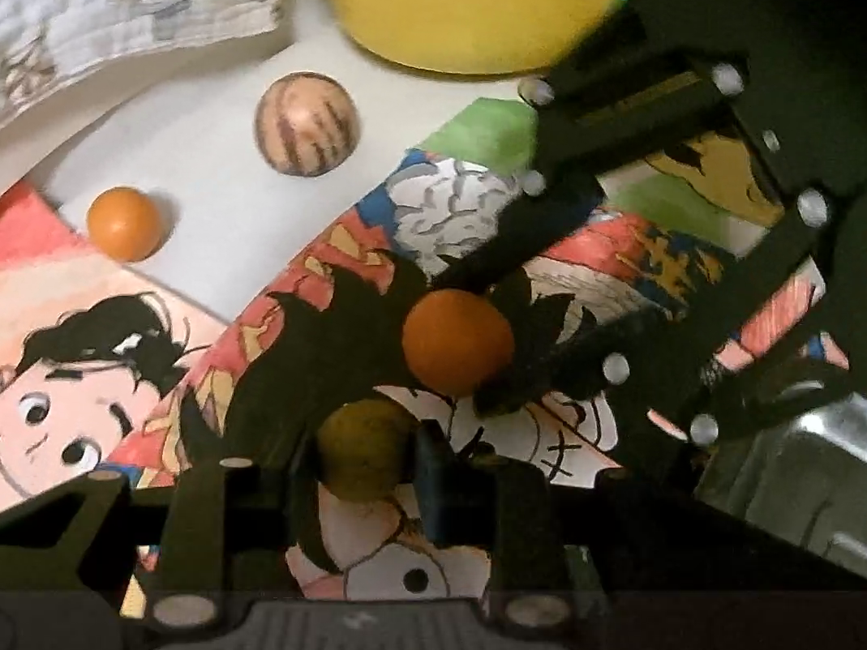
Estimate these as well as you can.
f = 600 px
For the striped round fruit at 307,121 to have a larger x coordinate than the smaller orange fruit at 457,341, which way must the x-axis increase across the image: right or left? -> Left.
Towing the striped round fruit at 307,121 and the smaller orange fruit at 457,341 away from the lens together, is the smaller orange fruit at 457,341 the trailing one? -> Yes.
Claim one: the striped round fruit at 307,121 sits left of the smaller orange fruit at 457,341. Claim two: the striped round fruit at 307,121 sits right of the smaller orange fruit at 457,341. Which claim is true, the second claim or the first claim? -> The first claim.
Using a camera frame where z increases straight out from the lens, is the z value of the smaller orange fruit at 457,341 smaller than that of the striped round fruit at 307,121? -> Yes.
